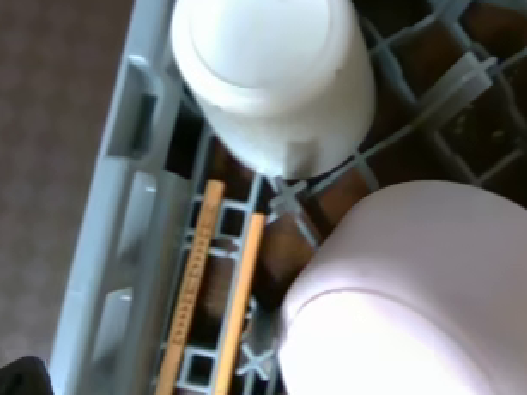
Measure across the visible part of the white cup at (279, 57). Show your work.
Real size ≈ 5.5 cm
Endpoints: (193, 92), (359, 26)
Apparent size = sqrt((359 - 193)^2 + (92 - 26)^2) = 179 px
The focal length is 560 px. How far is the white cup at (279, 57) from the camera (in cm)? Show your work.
Distance from the camera = focal length * real size / apparent size = 560 * 5.5 / 179 = 17.2 cm
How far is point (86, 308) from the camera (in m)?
0.168
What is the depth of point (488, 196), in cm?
16.9
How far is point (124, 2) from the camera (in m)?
0.271
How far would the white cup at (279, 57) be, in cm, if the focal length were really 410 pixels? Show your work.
Distance from the camera = focal length * real size / apparent size = 410 * 5.5 / 179 = 12.6 cm
